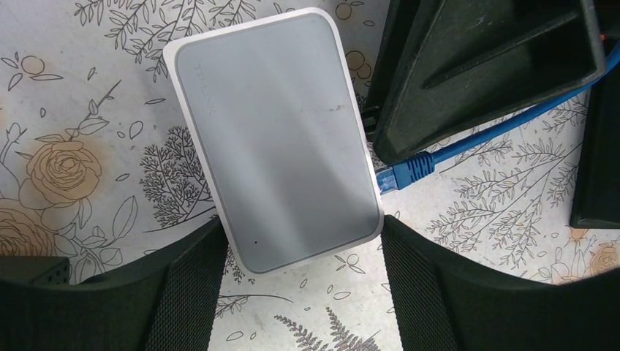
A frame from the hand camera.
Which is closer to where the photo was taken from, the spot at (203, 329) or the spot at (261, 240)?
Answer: spot at (203, 329)
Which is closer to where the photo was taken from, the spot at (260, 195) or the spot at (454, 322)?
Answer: spot at (454, 322)
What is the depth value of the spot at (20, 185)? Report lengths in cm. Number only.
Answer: 13.0
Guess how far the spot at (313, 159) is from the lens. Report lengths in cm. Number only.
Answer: 13.2
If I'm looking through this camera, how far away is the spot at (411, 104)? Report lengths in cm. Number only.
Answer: 12.5
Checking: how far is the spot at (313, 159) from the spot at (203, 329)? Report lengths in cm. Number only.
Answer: 7.6
